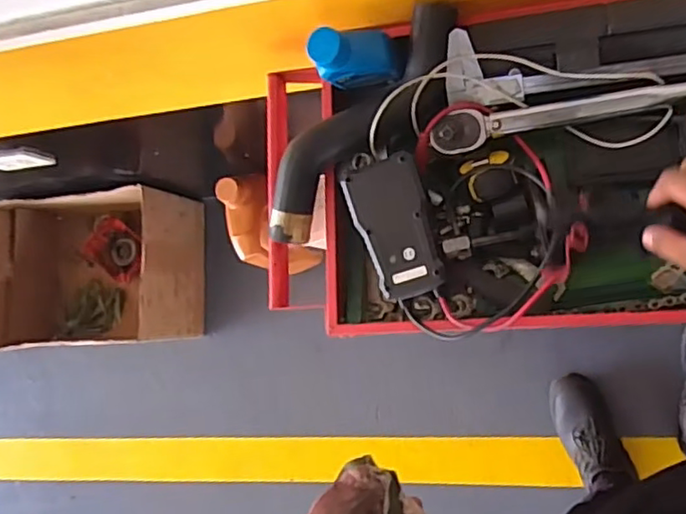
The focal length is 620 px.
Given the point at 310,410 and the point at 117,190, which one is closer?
the point at 117,190

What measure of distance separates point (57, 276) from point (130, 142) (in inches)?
20.48

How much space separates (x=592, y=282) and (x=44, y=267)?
144.0 centimetres

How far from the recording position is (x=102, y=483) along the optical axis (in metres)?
1.68

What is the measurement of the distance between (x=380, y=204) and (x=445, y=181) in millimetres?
97

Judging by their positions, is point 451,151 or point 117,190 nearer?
point 451,151

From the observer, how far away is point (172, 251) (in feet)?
4.87

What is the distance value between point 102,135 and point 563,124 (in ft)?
3.36

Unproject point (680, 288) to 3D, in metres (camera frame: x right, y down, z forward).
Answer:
(0.342, 0.032, 0.598)

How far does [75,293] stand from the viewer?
5.601 ft

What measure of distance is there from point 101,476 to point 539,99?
1.50 m

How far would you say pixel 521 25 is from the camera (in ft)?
2.02

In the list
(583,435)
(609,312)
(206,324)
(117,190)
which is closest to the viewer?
(609,312)

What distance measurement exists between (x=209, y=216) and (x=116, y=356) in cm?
45.1

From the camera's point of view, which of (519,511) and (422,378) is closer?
(519,511)

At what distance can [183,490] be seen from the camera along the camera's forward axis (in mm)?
1653

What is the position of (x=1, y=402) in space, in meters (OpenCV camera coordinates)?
(-0.905, 0.389, 1.784)

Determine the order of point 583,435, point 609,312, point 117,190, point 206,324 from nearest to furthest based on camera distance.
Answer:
point 609,312
point 583,435
point 117,190
point 206,324

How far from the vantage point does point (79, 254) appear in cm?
168.4

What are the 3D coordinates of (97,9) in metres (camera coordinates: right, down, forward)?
(-0.258, -0.263, 0.693)

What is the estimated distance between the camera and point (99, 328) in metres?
1.69

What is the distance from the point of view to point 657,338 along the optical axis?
4.029ft

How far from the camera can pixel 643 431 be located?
1.26 m
